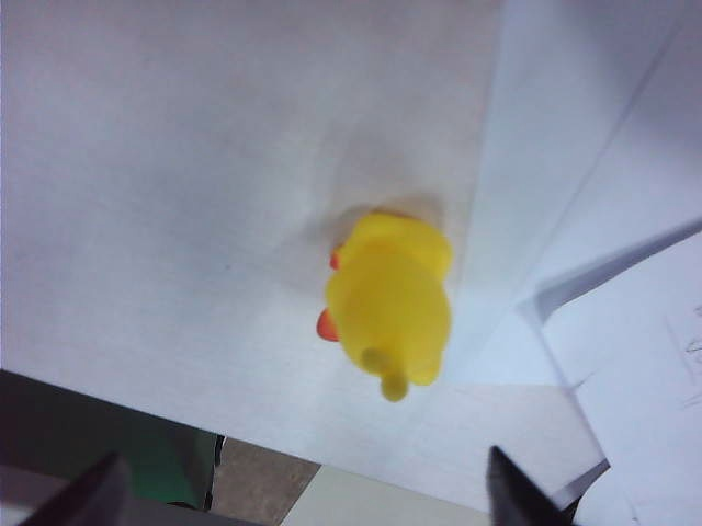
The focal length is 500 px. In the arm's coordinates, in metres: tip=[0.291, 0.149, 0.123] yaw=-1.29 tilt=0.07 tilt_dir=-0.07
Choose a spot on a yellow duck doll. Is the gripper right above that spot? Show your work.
Yellow duck doll: pixel (388, 315)
Where the gripper would land: (326, 294)
Gap right in the image ≈ 0.018 m
Gap up in the image ≈ 0.003 m
Image right, in the arm's axes = (cos(yaw), sin(yaw)) = (cos(-1.29), sin(-1.29)) = (0.277, -0.961)
Image up, in the arm's axes = (-sin(yaw), cos(yaw)) = (0.961, 0.277)
Move = gap right × image right + gap up × image up = 0.018 × (0.277, -0.961) + 0.003 × (0.961, 0.277) = (0.008, -0.016) m
Target = tip + move = (0.291, 0.149) + (0.008, -0.016) = (0.299, 0.133) m
Length of the move = √(0.008² + (-0.016)²) = 0.018 m
Lined up (within 0.02 m)? 0.018 < 0.02, so yes
